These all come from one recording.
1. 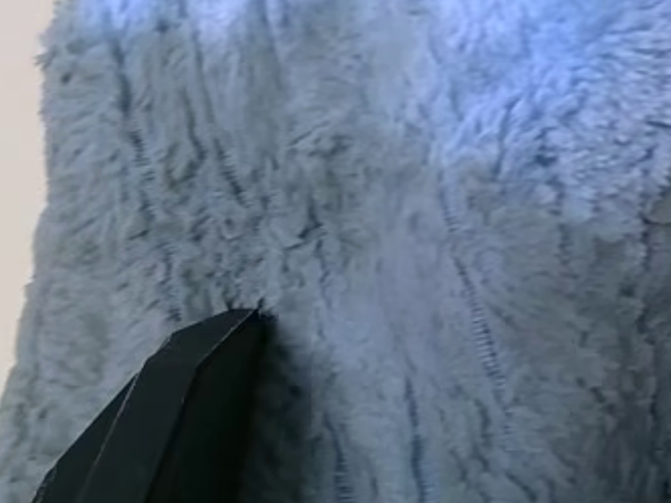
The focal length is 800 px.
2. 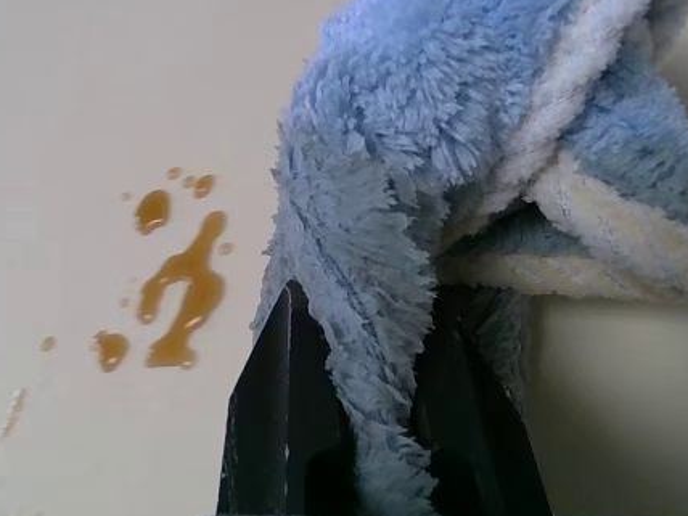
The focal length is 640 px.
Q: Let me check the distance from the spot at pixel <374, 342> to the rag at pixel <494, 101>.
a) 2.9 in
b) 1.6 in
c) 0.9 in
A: b)
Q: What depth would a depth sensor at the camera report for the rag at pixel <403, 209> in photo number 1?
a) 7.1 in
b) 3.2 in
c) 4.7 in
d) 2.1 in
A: c)
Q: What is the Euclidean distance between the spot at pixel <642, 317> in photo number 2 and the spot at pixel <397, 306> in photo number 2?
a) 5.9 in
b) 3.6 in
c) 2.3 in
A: c)
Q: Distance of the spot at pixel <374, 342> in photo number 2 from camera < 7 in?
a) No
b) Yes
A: b)
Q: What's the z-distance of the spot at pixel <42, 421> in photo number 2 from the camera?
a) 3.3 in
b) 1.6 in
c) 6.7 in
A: c)
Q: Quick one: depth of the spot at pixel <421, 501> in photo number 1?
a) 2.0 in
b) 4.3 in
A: b)
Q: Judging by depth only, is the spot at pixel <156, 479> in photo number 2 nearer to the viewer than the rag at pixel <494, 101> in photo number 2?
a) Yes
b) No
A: b)
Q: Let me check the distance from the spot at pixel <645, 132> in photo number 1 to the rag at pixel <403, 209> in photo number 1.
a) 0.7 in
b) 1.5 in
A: b)
